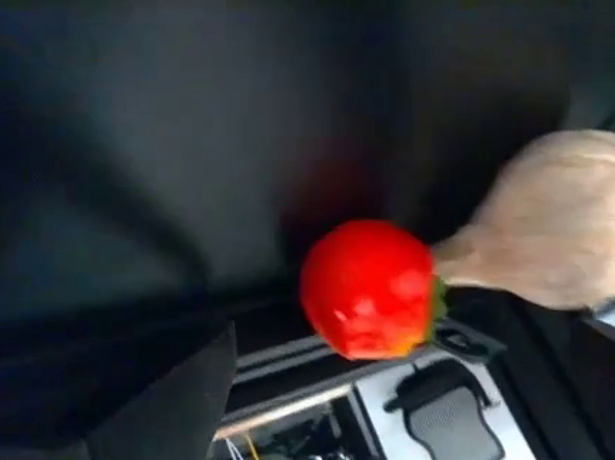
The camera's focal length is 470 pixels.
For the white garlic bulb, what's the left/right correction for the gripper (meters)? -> 0.03 right
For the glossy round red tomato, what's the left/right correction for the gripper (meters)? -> 0.01 left
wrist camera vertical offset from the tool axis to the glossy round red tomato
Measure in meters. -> 0.02 up
